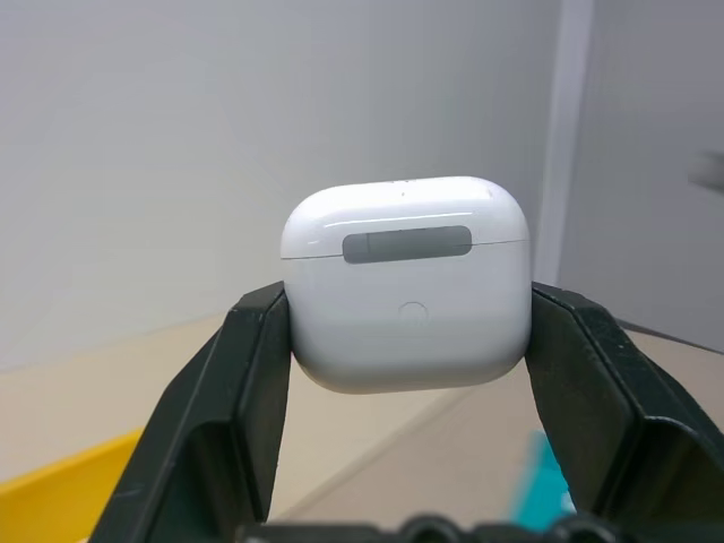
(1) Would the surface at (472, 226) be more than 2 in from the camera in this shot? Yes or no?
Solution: Yes
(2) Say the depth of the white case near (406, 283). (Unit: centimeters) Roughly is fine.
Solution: 9 cm
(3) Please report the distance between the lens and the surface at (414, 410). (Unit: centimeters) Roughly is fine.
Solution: 46 cm
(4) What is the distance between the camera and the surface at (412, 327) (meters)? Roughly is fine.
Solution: 0.09 m
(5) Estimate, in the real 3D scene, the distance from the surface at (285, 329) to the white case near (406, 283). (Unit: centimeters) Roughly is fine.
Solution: 3 cm
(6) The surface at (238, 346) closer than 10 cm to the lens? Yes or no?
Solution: Yes
